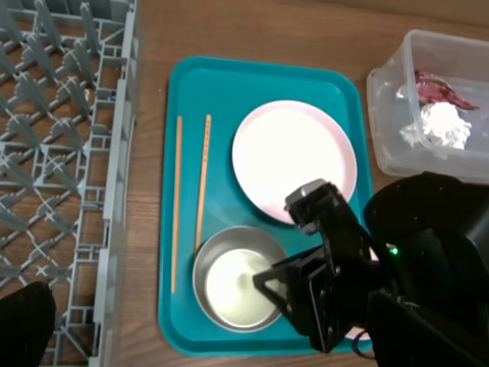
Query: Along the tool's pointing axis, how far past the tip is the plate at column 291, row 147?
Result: 15.5in.
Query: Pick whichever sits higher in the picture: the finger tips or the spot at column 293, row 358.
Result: The finger tips are higher in the picture.
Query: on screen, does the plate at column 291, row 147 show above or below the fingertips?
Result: The plate at column 291, row 147 appears above the fingertips in the image.
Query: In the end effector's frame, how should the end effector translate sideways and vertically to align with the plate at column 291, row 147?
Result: The gripper should go 4.6in right and 3.7in down.
